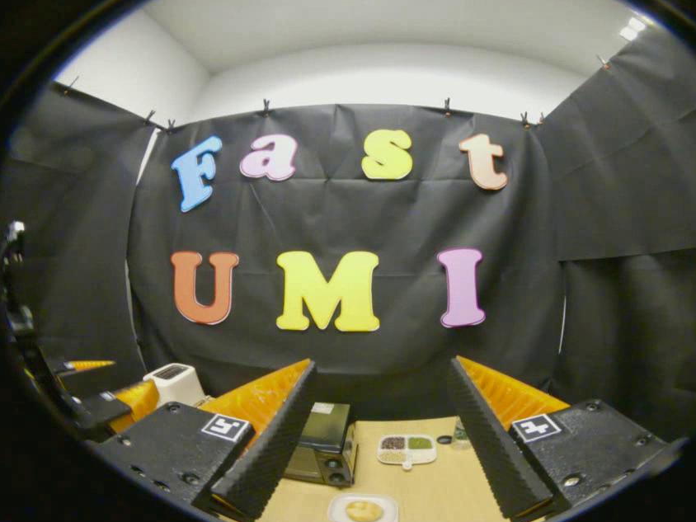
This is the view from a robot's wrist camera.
Q: Estimate the extra distance from the camera to the point at <503, 113> compared with the point at <538, 287>. Roughly is fine.
A: 13 cm
Q: How far would I have to move to get from the point at <198, 171> to the point at <503, 113> in a straight line? Roughly is fine.
A: 148 cm
Q: How far into the scene is the point at <579, 150>, counting from the camera? Roughly is fine.
A: 61 cm
Q: What's the range from the camera to the point at <435, 388>? Roughly is fine.
A: 81 cm
Q: From the camera, how far is the point at <266, 270>? Roughly is fine.
A: 92 cm
Q: Estimate the distance from the camera to the point at <326, 206>. Roughly is fine.
A: 96 cm
